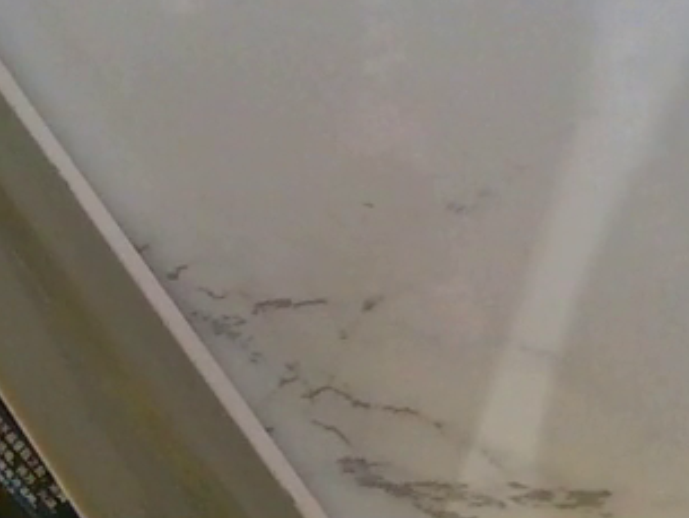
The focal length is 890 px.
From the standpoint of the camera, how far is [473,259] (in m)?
0.09

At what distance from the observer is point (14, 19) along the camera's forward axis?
11.5cm

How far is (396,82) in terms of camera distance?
0.301ft

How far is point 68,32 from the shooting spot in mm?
111

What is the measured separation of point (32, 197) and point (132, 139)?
0.01 metres

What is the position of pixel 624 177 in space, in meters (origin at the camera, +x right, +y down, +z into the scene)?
(0.025, -0.007, 0.083)

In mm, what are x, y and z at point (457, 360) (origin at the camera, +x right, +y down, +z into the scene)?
(12, 11, 93)

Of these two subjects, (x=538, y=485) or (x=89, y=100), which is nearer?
(x=538, y=485)

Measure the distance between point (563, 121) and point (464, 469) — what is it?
0.121ft

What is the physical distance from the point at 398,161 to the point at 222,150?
0.02 meters

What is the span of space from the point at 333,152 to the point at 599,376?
1.40 inches

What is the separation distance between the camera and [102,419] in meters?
0.09

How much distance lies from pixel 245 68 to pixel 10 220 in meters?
0.03

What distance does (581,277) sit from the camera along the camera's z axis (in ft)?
0.28

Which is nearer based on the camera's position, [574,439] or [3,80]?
[574,439]

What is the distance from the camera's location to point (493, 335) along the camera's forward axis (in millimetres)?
90

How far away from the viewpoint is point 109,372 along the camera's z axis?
93 millimetres

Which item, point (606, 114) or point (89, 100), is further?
point (89, 100)

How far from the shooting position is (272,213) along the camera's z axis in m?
0.10

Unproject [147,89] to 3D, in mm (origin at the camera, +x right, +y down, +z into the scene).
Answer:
(-24, -20, 106)
